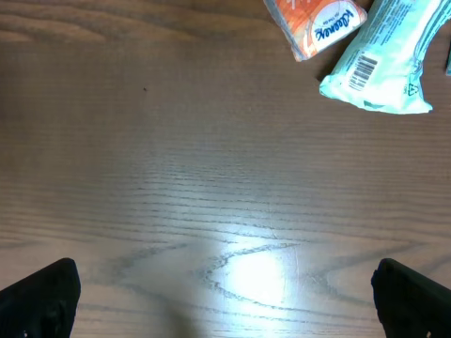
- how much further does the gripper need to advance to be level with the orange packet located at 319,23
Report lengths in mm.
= 161
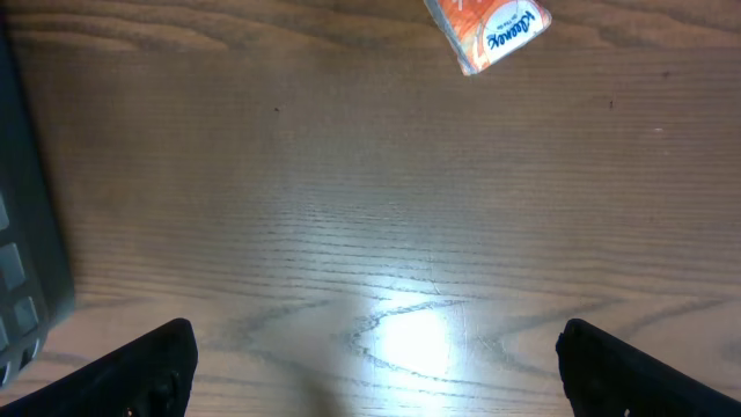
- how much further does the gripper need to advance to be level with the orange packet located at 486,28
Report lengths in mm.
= 160
